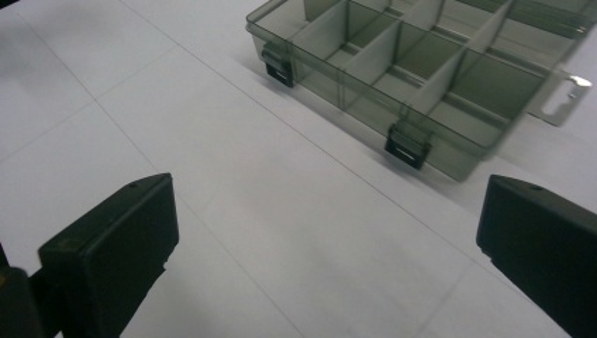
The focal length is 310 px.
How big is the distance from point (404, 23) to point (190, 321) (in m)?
0.234

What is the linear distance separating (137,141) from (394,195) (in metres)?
0.199

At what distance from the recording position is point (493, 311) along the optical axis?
0.155 meters

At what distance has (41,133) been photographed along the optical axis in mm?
260

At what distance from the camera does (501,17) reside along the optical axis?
22.0 cm

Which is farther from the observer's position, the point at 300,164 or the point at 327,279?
the point at 300,164

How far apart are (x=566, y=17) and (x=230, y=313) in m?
0.298

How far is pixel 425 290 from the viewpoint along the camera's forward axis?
16.4 centimetres

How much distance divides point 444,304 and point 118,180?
0.228m

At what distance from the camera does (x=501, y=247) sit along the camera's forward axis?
0.083 metres

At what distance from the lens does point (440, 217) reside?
183 millimetres

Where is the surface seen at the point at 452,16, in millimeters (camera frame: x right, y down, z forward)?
(133, -131, 261)

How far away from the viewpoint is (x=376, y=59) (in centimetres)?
22.0

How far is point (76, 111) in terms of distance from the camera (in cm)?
26.8

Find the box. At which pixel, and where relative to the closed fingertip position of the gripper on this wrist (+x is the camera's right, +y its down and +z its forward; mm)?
(423, 69), offset (86, -82, 119)

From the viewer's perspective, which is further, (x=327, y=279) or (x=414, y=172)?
(x=414, y=172)

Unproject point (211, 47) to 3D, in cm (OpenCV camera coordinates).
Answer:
(-8.2, -11.6, 29.0)

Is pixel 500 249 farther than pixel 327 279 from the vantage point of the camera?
No
